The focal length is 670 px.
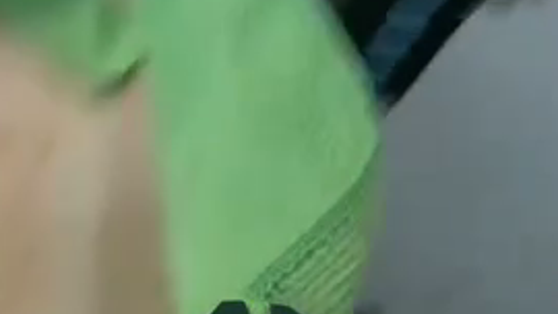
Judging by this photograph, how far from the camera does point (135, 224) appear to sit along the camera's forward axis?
1.489ft

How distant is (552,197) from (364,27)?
108.6 centimetres

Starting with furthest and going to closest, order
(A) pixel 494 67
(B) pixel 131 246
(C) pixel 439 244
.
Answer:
(A) pixel 494 67 > (C) pixel 439 244 > (B) pixel 131 246

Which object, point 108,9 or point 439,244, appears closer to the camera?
point 108,9

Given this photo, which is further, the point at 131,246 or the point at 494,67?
the point at 494,67

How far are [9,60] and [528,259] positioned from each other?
128.5 cm

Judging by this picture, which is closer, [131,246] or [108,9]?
[131,246]

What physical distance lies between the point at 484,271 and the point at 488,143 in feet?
1.154

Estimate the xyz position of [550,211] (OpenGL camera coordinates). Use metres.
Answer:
(0.615, -0.130, -1.615)

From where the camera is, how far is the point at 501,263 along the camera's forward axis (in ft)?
4.833

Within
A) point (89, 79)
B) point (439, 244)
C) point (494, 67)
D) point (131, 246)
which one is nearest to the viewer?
point (131, 246)

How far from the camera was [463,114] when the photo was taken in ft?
5.529

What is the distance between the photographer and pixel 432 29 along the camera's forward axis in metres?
0.747

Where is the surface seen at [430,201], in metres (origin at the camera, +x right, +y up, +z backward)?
(0.323, -0.099, -1.500)

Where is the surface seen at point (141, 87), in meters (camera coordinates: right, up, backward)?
(-0.109, 0.054, -0.526)

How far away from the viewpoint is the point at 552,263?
152.6 cm

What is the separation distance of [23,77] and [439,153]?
1226 millimetres

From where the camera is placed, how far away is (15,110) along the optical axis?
1.546ft

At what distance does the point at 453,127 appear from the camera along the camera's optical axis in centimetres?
165.0

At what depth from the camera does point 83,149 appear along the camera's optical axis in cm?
47.4

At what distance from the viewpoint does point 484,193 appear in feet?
5.155

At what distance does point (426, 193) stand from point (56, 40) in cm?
112.6

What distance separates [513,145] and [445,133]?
0.185 metres
